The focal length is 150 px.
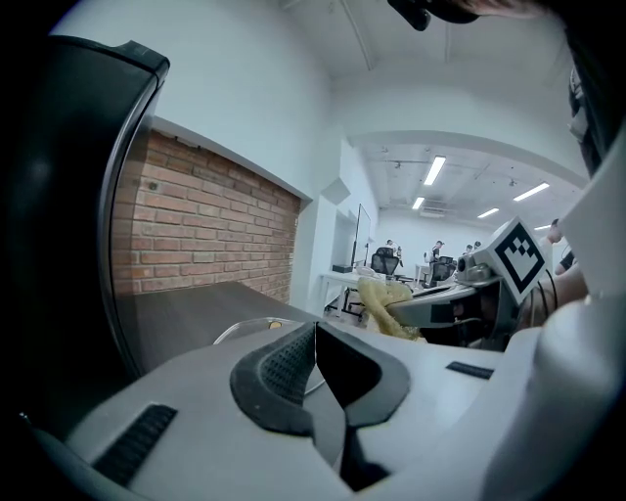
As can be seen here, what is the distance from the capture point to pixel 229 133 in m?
0.516

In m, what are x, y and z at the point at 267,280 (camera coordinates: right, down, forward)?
(-0.358, 0.246, 1.086)

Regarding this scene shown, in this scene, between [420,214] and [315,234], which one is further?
[420,214]

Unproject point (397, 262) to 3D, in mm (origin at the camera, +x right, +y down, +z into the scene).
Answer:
(1374, 239, 2244)

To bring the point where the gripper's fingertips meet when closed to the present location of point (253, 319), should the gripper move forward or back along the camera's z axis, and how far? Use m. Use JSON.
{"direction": "forward", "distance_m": 0.351}

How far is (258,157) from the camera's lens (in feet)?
2.281

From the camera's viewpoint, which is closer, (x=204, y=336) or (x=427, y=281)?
(x=204, y=336)

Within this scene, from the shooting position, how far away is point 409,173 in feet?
10.222

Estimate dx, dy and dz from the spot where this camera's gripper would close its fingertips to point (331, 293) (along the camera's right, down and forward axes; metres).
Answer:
(0.252, 0.641, 2.111)

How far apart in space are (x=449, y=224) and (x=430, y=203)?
0.957 meters

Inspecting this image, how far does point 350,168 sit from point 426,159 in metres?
2.437

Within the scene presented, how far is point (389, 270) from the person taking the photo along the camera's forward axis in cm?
234.1

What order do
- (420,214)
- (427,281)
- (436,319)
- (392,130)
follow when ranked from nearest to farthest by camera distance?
(436,319), (392,130), (427,281), (420,214)

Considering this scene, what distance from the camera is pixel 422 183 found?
3.379 m

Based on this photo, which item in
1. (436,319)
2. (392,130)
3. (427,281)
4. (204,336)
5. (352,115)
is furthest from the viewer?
(427,281)

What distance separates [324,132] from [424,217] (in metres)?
4.674

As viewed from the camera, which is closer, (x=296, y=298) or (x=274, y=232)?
(x=274, y=232)

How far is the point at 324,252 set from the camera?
4.765ft

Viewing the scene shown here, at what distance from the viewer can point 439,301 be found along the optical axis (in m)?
0.117

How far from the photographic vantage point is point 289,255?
1293 millimetres

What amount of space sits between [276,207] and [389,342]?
3.677 ft

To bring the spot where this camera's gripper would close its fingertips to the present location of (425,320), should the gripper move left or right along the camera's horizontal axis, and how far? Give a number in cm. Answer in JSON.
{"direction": "right", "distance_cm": 10.9}

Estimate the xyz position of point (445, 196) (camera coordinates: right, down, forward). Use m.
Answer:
(4.130, -1.644, 3.602)

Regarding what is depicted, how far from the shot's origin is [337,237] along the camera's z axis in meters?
1.989

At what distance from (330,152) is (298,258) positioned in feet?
3.339

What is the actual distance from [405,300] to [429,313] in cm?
3.4

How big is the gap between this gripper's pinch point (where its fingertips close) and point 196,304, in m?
0.608
